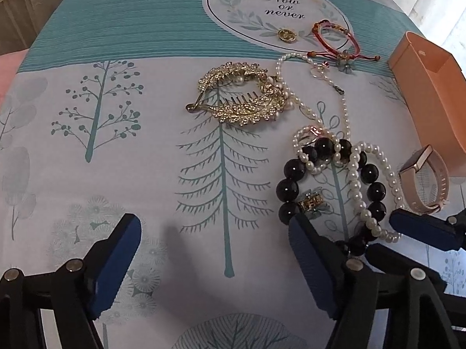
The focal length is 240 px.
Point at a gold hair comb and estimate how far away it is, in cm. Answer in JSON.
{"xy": [248, 109], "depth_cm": 16.4}
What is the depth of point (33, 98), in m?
0.181
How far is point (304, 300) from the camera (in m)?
0.121
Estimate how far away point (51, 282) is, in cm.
6.0
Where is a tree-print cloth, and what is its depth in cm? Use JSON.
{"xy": [214, 320], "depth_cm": 11.5}
